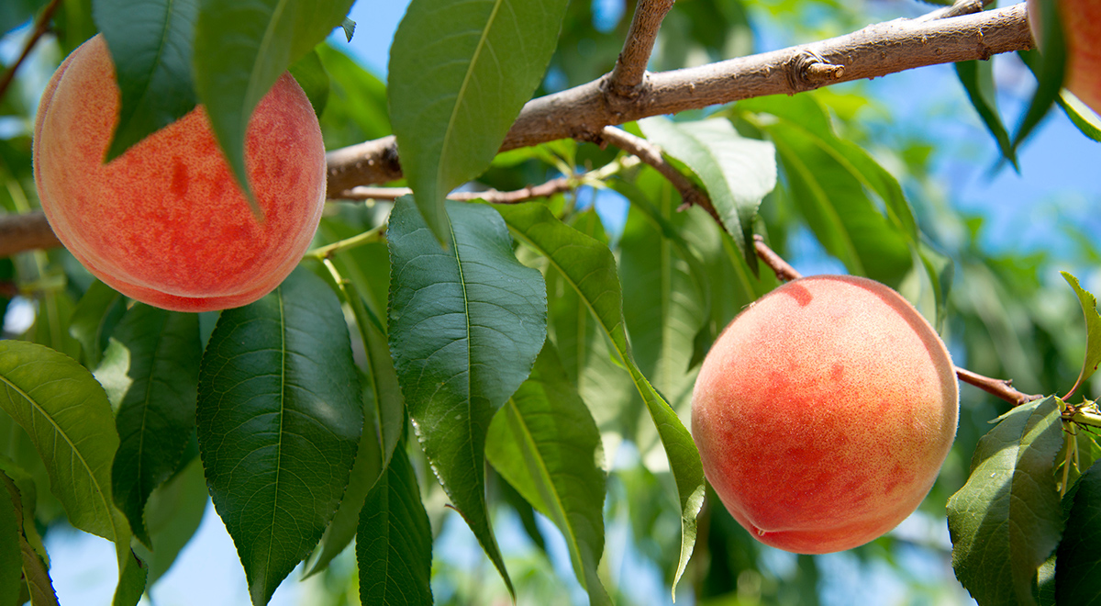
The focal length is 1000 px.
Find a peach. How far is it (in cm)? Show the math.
Position in the image: (177, 192)
Endpoints: (34, 148), (312, 233)
Size in pixels = √((312 − 34)² + (233 − 148)²) = 291 px
True size ≈ 6.7 cm
Distance from the camera = focal length × true size / size in pixels = 1000 × 6.7 / 291 = 23.0 cm
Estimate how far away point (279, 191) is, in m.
0.236
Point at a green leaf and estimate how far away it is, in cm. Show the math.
Position in the image: (461, 342)
Endpoints: (453, 203), (510, 589)
Size in pixels = √((510 − 453)² + (589 − 203)²) = 390 px
True size ≈ 9.5 cm
Distance from the camera = focal length × true size / size in pixels = 1000 × 9.5 / 390 = 24.4 cm
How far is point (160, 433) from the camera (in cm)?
28.2
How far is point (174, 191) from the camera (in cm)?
22.6
